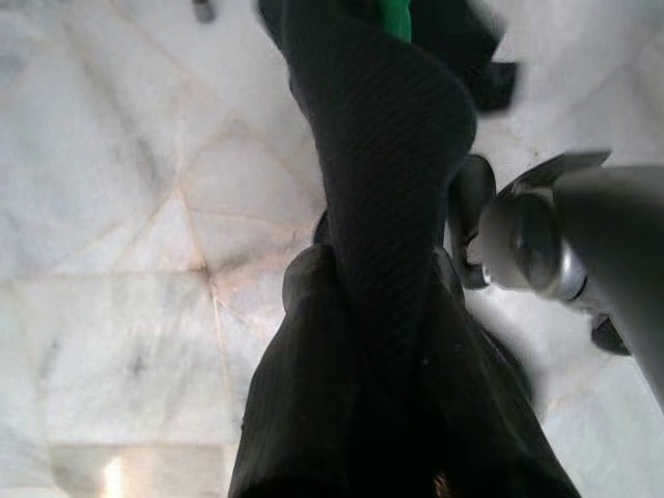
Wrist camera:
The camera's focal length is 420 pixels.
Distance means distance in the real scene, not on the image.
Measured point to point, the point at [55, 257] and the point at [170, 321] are 0.218 m apart.
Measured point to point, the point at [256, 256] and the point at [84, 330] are 0.332 m apart.
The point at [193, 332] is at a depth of 0.658 m.
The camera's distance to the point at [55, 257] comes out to 0.669 m.
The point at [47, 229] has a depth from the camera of 0.661 m.
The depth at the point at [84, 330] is 0.686 m.
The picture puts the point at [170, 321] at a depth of 0.660 m.
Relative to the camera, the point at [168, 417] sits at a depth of 0.693 m.
